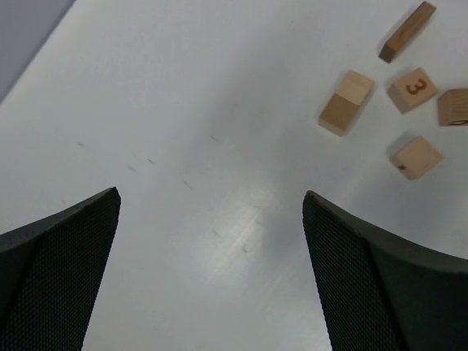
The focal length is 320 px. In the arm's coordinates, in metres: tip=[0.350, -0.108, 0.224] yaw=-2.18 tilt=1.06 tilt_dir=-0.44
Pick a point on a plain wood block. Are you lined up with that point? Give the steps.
Plain wood block: pixel (418, 158)
Going straight down, the gripper lands at: (274, 203)
Gap right in the picture ≈ 0.141 m
Gap up in the picture ≈ 0.043 m
Picture right, in the arm's axes = (cos(yaw), sin(yaw)) = (cos(-2.18), sin(-2.18)) = (-0.572, -0.820)
Picture up, in the arm's axes = (-sin(yaw), cos(yaw)) = (0.820, -0.572)
Move = gap right · picture right + gap up · picture up = 0.141 · (-0.572, -0.820) + 0.043 · (0.820, -0.572) = (-0.045, -0.140) m
Goal = tip + move = (0.350, -0.108) + (-0.045, -0.140) = (0.305, -0.248) m
Distance to move = √((-0.045)² + (-0.140)²) = 0.147 m
Lined up (within 0.02 m)? 0.147 ≥ 0.02, so no
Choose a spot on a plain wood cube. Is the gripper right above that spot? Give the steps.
Plain wood cube: pixel (460, 106)
Going straight down, the gripper lands at: (274, 203)
Gap right in the picture ≈ 0.179 m
Gap up in the picture ≈ 0.091 m
Picture right, in the arm's axes = (cos(yaw), sin(yaw)) = (cos(-2.18), sin(-2.18)) = (-0.572, -0.820)
Picture up, in the arm's axes = (-sin(yaw), cos(yaw)) = (0.820, -0.572)
Move = gap right · picture right + gap up · picture up = 0.179 · (-0.572, -0.820) + 0.091 · (0.820, -0.572) = (-0.028, -0.199) m
Goal = tip + move = (0.350, -0.108) + (-0.028, -0.199) = (0.322, -0.307) m
Distance to move = √((-0.028)² + (-0.199)²) = 0.201 m
Lined up (within 0.02 m)? 0.201 ≥ 0.02, so no
